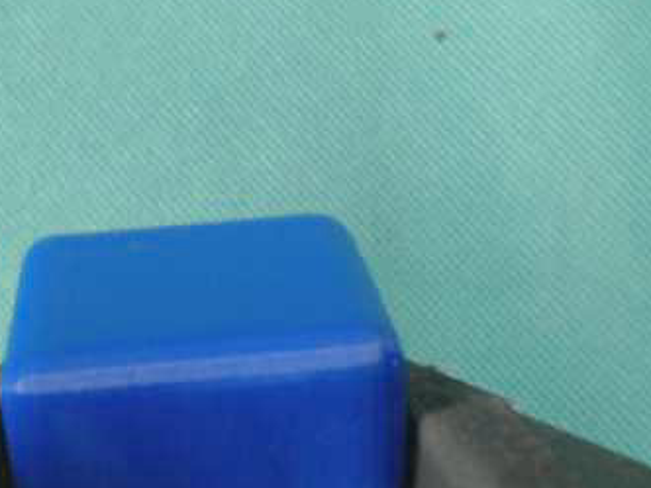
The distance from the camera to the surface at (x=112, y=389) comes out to twelve centimetres.
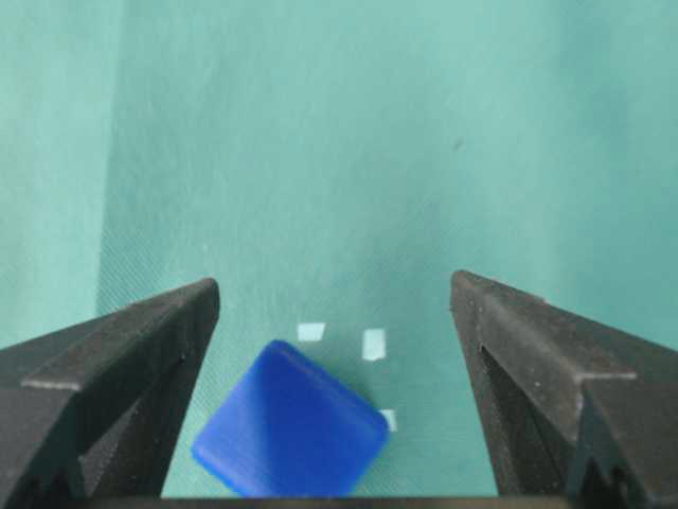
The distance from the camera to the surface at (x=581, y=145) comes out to twenty-four centimetres.
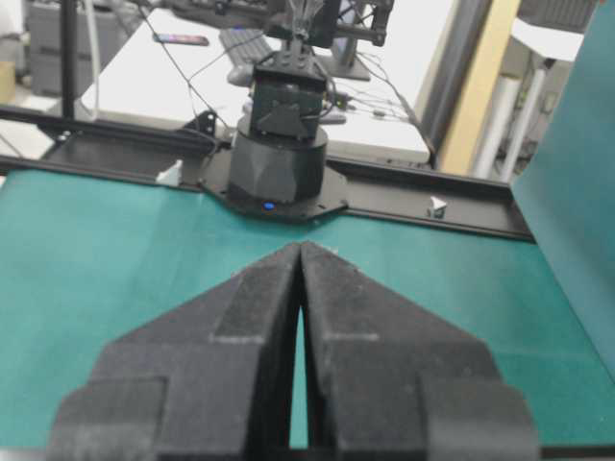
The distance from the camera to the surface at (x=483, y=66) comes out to one hundred ninety-nine centimetres.
